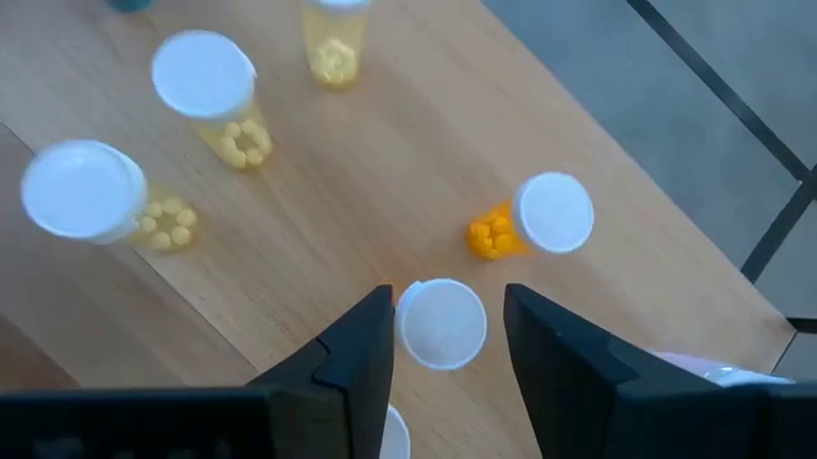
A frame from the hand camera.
The yellow bottle at pixel column 329, row 64 - right of the hand or not? (yes/no) Answer: no
Test item: indicate whether the white cap at pixel column 83, row 186 is located left or right of the gripper. Answer: left
how far up or down should you move the gripper, in its own frame, to line up on the white cap at pixel column 83, row 186? Answer: up 2.9 cm
